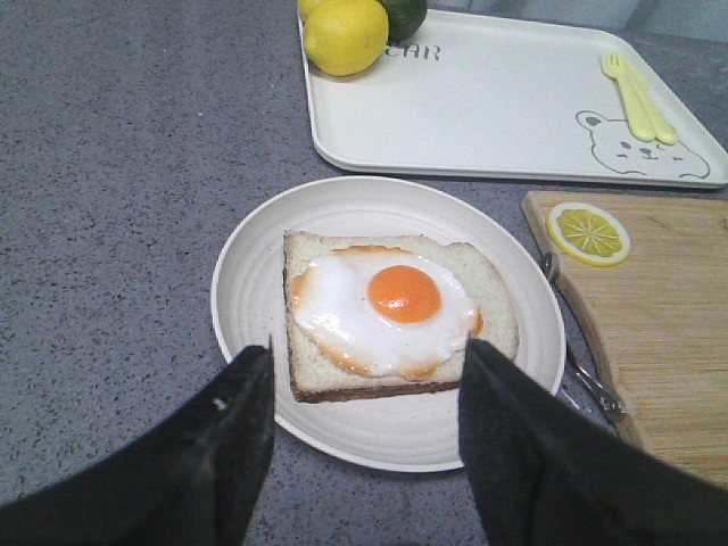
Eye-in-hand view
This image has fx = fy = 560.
egg pixel:
387,306
excess range of the point at 314,162 relative to the point at 497,316:
95 millimeters
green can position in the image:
Not visible
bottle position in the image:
No bottle in view
the point at 288,215 depth from viewpoint:
357 millimeters
